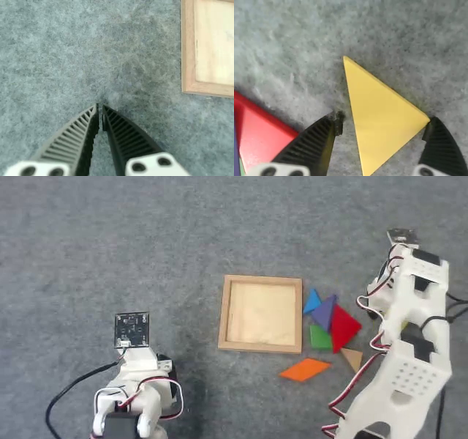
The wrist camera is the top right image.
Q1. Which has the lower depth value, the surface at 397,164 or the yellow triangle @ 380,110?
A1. yellow triangle @ 380,110

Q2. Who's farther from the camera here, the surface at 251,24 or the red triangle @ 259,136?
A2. red triangle @ 259,136

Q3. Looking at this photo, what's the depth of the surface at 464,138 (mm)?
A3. 116

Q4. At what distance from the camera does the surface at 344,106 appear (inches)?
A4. 4.3

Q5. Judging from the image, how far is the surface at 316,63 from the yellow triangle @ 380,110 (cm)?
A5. 4.9

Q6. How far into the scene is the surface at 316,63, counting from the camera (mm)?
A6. 98

